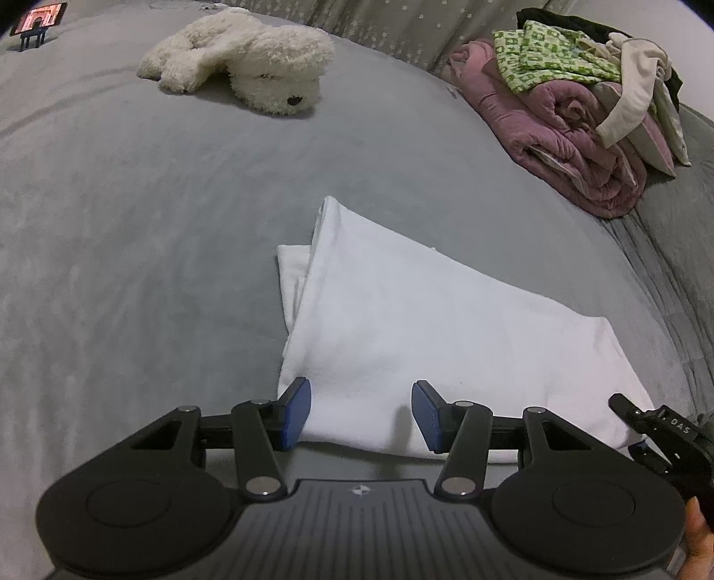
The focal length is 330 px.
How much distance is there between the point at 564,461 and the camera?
62 mm

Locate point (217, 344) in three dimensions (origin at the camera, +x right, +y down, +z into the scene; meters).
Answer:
(-0.076, 0.019, 0.165)

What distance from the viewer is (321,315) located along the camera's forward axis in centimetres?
17.1

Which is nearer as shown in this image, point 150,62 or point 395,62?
point 150,62

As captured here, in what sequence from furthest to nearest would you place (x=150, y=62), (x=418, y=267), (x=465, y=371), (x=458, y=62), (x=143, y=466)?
(x=458, y=62) → (x=150, y=62) → (x=418, y=267) → (x=465, y=371) → (x=143, y=466)

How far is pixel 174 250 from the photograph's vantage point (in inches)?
7.25

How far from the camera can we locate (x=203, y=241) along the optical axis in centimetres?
19.8

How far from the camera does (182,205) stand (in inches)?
8.11

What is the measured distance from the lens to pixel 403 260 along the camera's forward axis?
0.227m

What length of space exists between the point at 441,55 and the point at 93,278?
243.2 cm

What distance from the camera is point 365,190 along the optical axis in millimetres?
315

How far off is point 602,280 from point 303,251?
1.917 feet

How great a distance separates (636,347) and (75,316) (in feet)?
2.342

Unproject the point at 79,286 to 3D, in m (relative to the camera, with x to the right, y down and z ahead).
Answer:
(-0.161, -0.012, 0.140)

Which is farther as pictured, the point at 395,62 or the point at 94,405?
the point at 395,62

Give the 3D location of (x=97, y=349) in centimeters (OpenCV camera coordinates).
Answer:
(-13.5, 2.1, 13.0)

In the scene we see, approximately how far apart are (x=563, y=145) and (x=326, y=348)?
34.46 inches

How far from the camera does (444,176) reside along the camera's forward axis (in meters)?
0.428

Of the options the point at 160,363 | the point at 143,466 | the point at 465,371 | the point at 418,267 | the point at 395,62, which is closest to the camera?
the point at 143,466

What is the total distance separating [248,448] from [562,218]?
755mm

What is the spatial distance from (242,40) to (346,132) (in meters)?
0.182

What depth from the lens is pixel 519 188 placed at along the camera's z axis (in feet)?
1.897

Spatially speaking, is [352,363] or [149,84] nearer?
[352,363]
